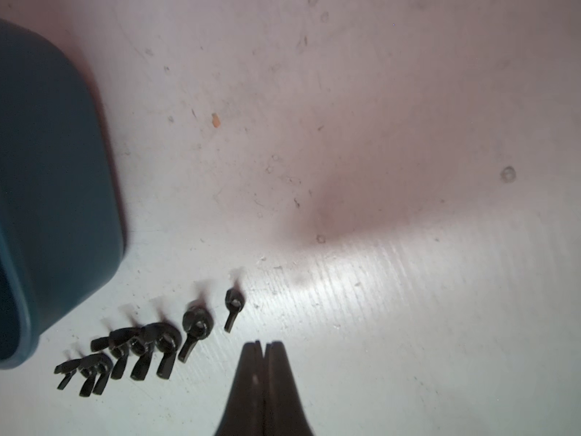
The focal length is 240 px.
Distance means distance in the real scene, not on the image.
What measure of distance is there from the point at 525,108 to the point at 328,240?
0.295 feet

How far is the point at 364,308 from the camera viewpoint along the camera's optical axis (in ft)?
0.448

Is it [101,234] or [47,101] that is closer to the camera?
[47,101]

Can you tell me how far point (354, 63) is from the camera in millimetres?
106

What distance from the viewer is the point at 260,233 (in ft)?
0.445

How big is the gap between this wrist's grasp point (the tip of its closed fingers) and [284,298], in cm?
5.0

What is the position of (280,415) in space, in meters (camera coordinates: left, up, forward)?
(0.003, -0.045, 0.060)

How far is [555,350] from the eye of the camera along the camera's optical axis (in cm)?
12.4

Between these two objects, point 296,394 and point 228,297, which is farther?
point 228,297

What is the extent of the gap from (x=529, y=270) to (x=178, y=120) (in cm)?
17.9

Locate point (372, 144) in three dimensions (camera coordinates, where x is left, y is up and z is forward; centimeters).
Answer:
(-3.6, 3.1, 11.4)

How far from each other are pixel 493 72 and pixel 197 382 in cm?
23.9

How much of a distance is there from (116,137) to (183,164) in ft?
0.150

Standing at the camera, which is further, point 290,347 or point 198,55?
point 290,347

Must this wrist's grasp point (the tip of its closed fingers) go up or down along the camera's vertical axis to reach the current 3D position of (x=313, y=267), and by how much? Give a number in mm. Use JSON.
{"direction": "up", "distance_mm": 25}

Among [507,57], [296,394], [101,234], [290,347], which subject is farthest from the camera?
[290,347]

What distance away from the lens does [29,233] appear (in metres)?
0.092

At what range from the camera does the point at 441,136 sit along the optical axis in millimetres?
108

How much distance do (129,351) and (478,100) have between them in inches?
10.50

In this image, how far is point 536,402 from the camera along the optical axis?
5.23 inches

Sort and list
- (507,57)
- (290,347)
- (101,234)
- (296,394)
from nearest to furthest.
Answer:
(296,394)
(507,57)
(101,234)
(290,347)

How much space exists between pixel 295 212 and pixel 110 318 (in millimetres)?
175

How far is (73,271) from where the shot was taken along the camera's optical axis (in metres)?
0.114

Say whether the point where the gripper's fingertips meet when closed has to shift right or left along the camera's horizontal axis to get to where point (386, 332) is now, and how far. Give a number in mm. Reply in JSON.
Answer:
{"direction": "right", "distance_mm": 60}

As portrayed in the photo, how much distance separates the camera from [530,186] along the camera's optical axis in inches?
4.24

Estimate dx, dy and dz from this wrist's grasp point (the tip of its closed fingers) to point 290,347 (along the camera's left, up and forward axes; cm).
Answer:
(-0.8, -2.6, 5.9)

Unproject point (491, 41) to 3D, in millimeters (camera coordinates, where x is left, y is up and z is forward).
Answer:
(-74, 61, 97)
